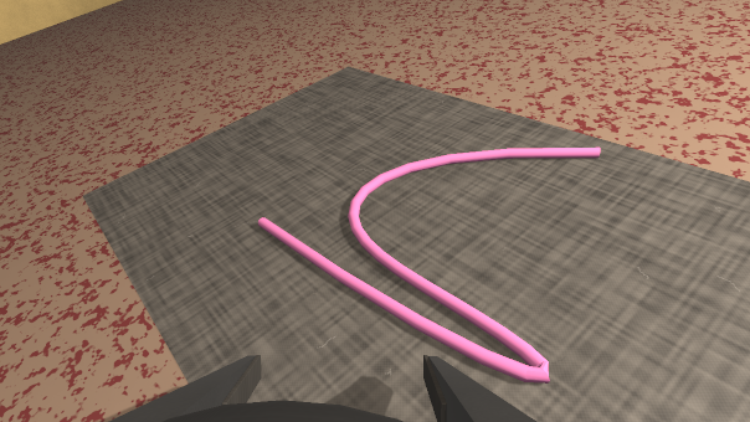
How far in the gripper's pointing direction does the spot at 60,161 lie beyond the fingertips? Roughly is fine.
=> 243mm along the approach axis.
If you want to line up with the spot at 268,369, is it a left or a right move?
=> Left.
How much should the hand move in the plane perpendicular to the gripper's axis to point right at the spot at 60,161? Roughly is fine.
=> About 283mm to the left and 100mm up.
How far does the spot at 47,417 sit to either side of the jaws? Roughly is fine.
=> Around 138mm to the left.
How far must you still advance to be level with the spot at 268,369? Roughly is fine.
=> Something like 28mm.
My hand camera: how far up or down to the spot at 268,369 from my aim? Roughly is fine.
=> 14mm down.
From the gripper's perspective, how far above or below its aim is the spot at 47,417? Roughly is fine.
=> Target offset 37mm down.
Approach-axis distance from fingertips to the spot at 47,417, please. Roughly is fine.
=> 25mm.
